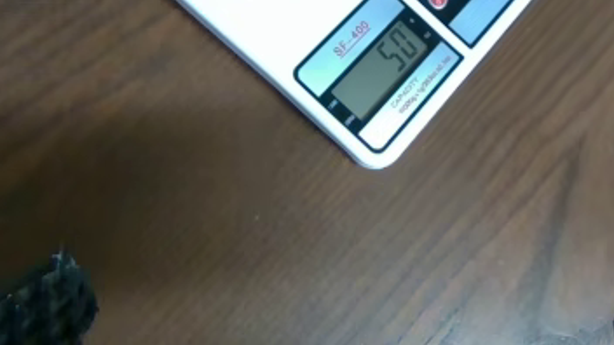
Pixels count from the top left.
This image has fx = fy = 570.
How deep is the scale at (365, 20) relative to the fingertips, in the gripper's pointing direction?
190 millimeters
